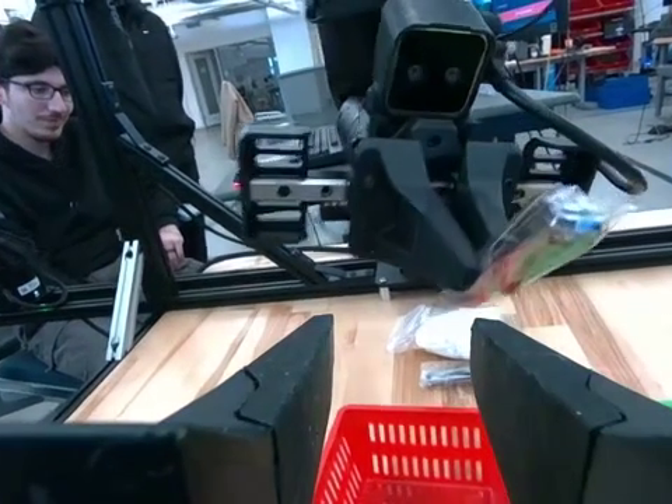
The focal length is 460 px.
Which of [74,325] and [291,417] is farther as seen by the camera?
[74,325]

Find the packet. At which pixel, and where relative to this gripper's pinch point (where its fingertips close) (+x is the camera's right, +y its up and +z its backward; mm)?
(543,234), offset (44, 24, -20)

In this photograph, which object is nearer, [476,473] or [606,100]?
[476,473]

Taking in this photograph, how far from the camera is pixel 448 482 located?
0.30 m

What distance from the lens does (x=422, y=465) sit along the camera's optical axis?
30.7 cm

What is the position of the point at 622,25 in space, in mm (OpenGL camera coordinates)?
(2997, 2367, -4570)

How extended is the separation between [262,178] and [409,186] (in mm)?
70

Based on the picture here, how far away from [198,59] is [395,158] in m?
4.74

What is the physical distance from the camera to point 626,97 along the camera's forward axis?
4.78 meters

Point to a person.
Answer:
(25,171)

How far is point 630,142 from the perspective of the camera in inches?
157.65

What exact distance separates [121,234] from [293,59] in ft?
12.50

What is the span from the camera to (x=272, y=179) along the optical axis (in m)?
0.22

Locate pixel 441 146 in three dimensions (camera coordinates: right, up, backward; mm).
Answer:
(53, 53, -226)

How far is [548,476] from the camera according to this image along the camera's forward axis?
69 millimetres

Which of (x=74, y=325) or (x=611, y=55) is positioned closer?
(x=74, y=325)

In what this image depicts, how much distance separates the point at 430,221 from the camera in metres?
0.18

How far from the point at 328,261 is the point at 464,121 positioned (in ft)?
1.44

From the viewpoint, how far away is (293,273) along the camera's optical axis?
59.4 centimetres
